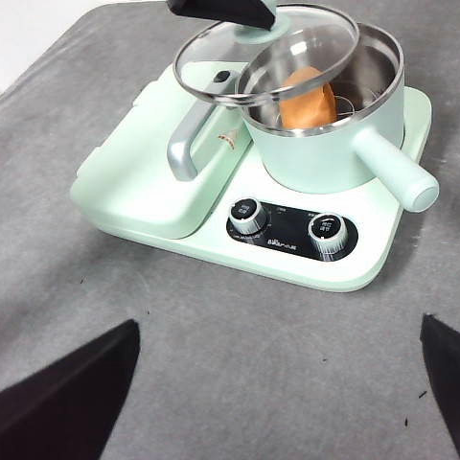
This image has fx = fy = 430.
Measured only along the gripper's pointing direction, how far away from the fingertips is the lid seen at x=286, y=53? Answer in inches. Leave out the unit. 13.3
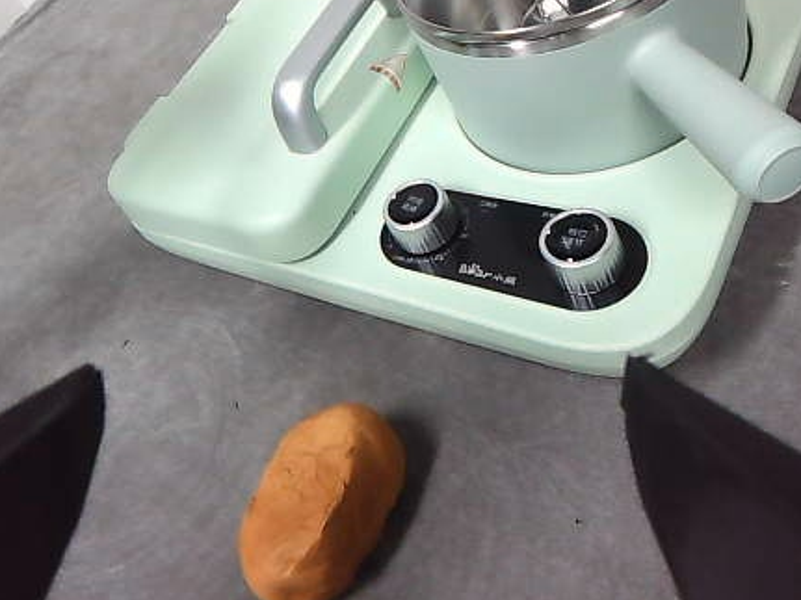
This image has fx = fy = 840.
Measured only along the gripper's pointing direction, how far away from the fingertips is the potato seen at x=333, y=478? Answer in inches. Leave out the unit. 7.6
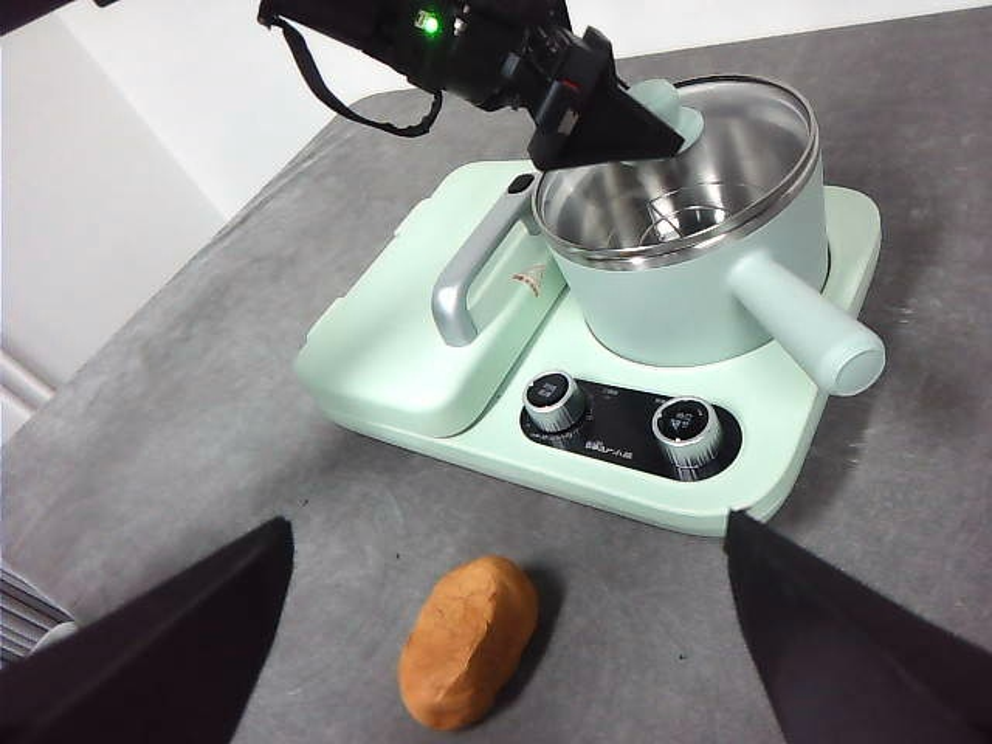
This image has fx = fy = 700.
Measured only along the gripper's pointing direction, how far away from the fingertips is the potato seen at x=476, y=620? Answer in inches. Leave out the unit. 7.5
